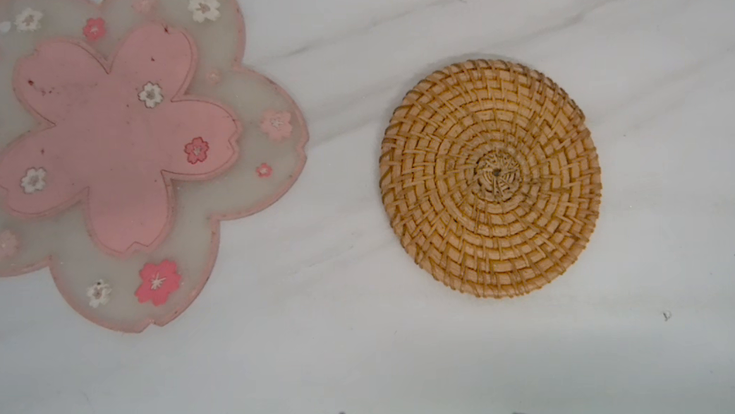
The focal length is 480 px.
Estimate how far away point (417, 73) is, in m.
0.236
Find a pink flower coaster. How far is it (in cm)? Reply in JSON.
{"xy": [128, 140], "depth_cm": 20.9}
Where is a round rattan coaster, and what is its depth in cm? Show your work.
Pixel: (490, 172)
Endpoints: (451, 66), (529, 291)
Size in the image = √((529 - 451)² + (291 - 66)²) = 238 px
Physical size ≈ 10.6 cm
Depth = focal length · physical size / size in the image = 480 · 10.6 / 238 = 21.4 cm
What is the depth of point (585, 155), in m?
0.232
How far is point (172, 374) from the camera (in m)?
0.196
